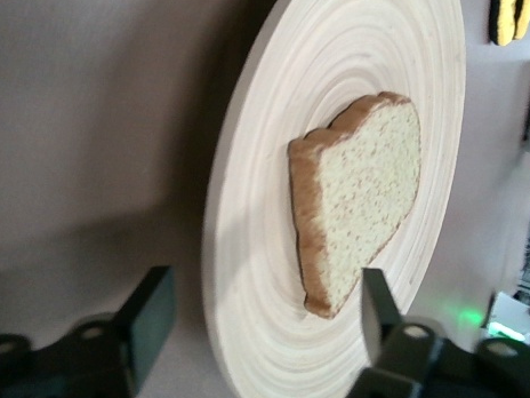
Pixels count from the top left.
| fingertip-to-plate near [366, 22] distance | 7.1 inches |
